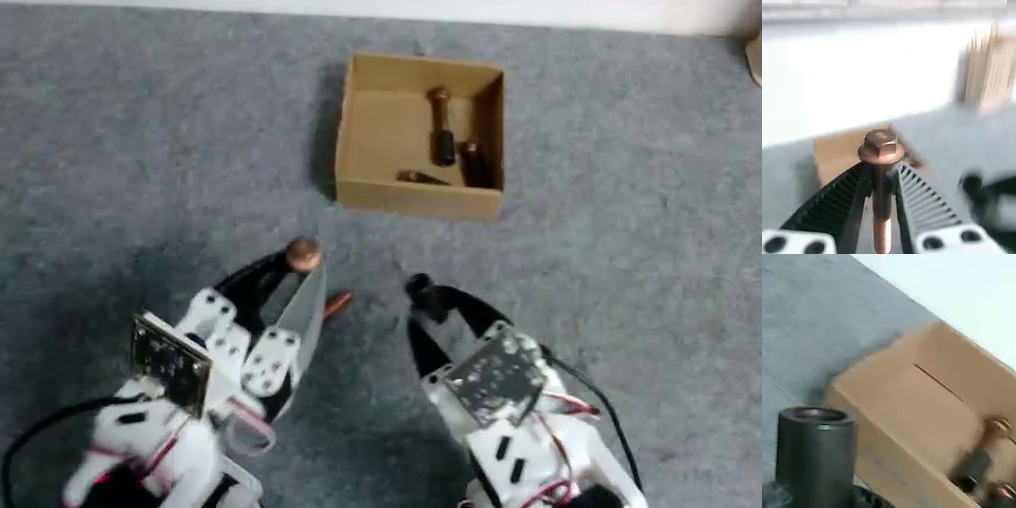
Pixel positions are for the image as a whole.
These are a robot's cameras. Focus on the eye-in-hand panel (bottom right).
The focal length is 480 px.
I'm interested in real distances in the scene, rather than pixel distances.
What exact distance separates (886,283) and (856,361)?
16.0 centimetres

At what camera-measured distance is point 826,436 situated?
0.102 m

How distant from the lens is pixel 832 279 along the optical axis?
50.4cm

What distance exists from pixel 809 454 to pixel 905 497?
8.61 inches

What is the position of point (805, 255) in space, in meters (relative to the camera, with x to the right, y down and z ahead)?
(-0.088, -0.132, 0.514)

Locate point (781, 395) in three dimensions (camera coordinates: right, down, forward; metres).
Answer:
(-0.079, 0.011, 0.352)

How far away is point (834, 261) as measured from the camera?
0.533 metres

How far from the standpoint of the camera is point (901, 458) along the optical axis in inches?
11.87

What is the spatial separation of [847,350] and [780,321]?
0.063 meters

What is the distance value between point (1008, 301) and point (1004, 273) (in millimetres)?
28

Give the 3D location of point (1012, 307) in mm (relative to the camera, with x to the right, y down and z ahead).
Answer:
(127, -76, 528)

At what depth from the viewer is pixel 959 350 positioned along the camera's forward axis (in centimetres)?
43.3

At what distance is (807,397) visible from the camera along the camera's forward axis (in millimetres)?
362

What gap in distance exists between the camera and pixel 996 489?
1.267 ft

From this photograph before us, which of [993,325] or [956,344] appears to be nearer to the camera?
[956,344]

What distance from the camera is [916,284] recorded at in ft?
1.817

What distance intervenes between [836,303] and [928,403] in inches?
5.34

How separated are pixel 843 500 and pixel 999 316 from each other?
45.7 cm

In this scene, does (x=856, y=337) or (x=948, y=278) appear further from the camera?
(x=948, y=278)

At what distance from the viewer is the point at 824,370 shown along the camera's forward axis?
0.393m
